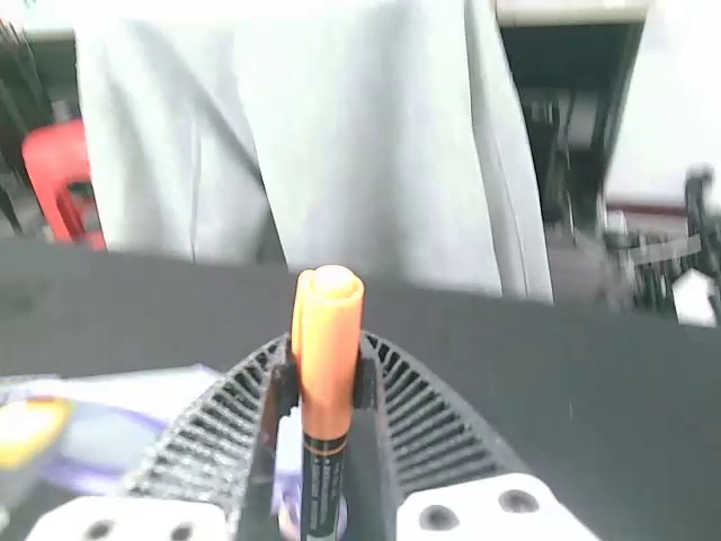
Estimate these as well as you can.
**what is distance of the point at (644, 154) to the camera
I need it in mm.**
Somewhere near 1813 mm.

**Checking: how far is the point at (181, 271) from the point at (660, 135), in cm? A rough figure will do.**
Approximately 177 cm.

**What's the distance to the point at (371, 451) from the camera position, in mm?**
The depth is 373 mm.

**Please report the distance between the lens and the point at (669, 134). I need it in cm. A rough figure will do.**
Looks like 176 cm.

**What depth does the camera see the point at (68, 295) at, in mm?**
About 584 mm from the camera.

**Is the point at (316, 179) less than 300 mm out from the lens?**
No

